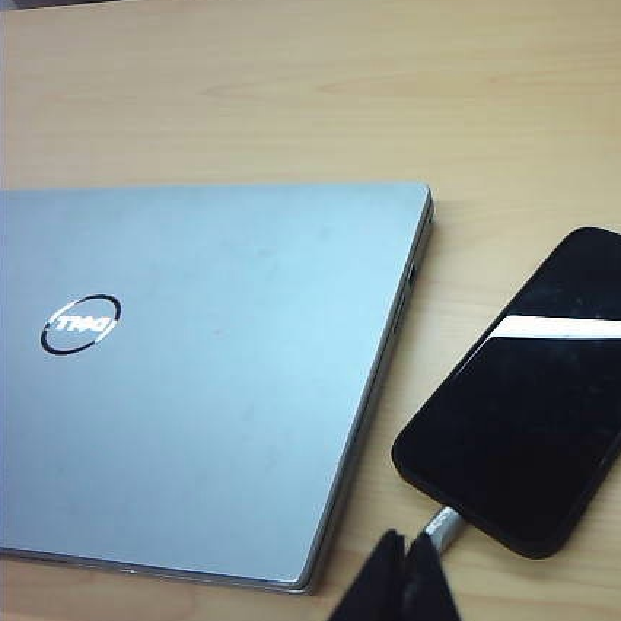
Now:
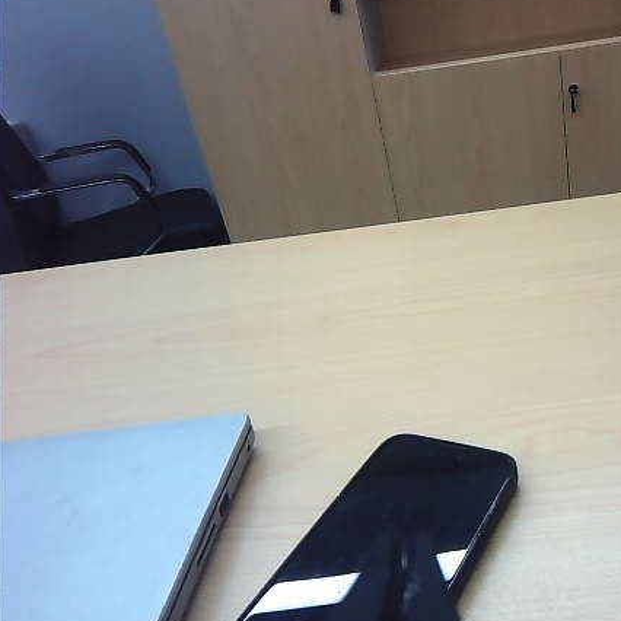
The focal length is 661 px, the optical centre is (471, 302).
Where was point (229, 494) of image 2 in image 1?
[416, 267]
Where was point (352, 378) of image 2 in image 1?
[528, 154]
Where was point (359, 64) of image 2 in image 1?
out of view
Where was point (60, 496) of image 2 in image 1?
[258, 248]
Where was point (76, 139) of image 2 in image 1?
out of view
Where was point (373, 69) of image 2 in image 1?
out of view
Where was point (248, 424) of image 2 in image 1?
[429, 196]
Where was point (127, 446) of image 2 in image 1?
[314, 205]
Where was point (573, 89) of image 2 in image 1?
out of view
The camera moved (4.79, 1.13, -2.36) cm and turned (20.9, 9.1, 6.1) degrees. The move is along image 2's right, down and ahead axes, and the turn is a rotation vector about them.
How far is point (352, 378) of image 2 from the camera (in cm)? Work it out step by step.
Match in image 1: (528, 154)
Lens distortion: small
Corrected for the turn = (528, 154) rotated by (-20.9, -9.1, -6.1) degrees = (419, 399)
Disparity in x = 419 - 352 = 67 px
Pixels from centre = 419 - 471 = -52 px
Depth = (focal length * move right - pixels from centre * move ahead) / disparity = (661 * 4.79 - (-52) * (-2.36)) / 67 = (3166.19 - 122.72) / 67 = 3043.47 / 67 = 45.4 cm
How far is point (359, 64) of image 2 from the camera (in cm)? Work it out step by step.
Match in image 1: out of view, so can't triangulate
Depth by eye ≈ 178.8 cm
